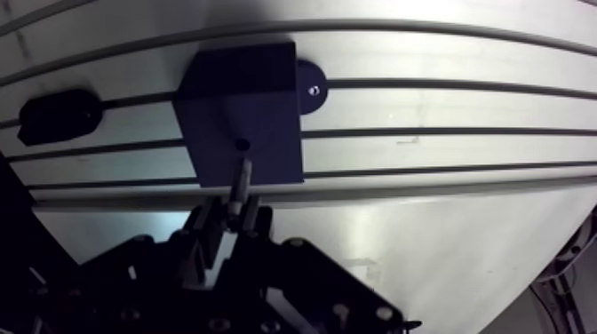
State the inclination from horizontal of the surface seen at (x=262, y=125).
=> 1°.
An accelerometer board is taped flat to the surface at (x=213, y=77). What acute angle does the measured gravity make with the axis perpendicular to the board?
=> 87°.
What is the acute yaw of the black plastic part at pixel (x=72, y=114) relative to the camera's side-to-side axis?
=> 0°.
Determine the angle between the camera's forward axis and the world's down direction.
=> 41°.
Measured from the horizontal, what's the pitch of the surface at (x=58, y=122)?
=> 16°.
